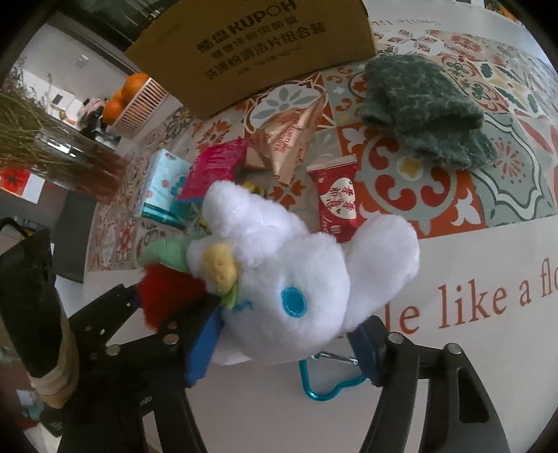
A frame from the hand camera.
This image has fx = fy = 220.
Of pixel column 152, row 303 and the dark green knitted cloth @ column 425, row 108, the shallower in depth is the dark green knitted cloth @ column 425, row 108.
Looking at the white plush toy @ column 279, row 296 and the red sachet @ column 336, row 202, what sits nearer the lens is the white plush toy.
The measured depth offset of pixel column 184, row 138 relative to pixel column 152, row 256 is 5.2 inches.
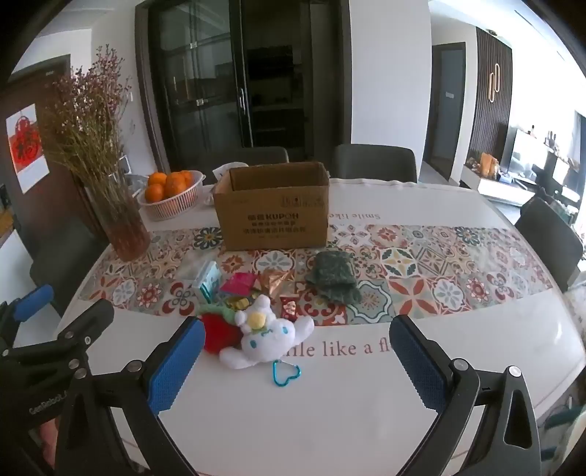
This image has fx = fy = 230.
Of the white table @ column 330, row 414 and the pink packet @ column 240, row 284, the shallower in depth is the white table.
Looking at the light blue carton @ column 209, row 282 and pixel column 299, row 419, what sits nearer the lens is pixel column 299, row 419.
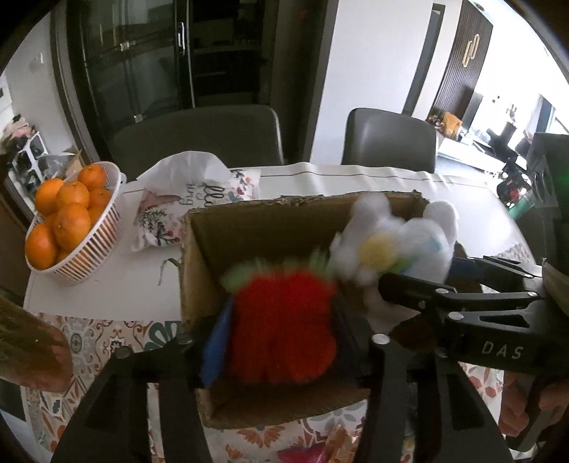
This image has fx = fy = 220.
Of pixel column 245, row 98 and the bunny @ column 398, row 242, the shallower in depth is the bunny @ column 398, row 242.
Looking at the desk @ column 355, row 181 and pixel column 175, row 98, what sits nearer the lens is the desk @ column 355, row 181.
